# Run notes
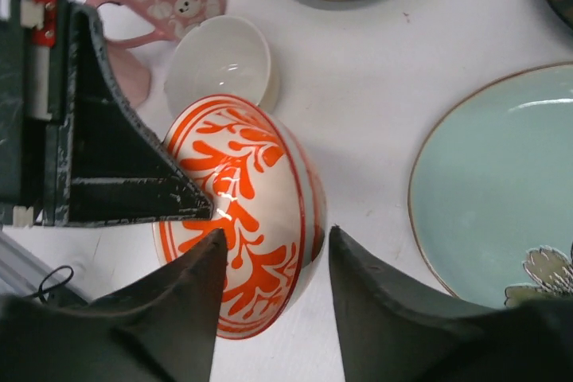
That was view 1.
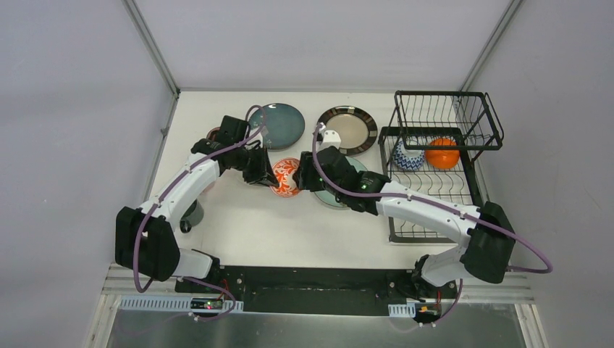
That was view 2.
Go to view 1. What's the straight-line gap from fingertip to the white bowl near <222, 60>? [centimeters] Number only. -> 26.4
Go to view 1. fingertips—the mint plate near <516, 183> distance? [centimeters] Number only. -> 21.2
